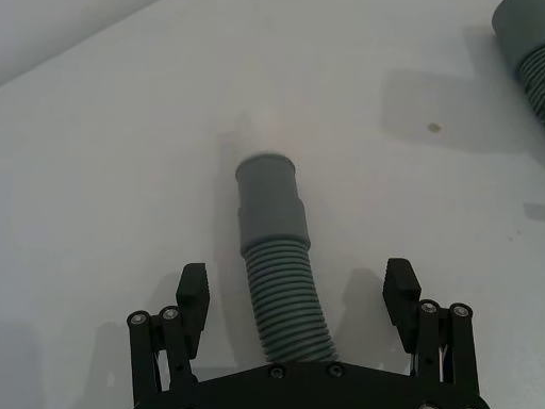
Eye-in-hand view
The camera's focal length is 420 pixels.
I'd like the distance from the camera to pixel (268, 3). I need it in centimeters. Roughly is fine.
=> About 21 cm.
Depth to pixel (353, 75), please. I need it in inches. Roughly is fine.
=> Maybe 7 in.
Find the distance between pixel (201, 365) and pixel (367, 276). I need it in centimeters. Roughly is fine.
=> My estimate is 6 cm.
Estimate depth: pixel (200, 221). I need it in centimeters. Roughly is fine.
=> Somewhere near 16 cm.
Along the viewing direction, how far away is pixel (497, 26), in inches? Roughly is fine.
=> About 8 in.
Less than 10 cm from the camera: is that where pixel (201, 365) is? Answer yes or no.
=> No
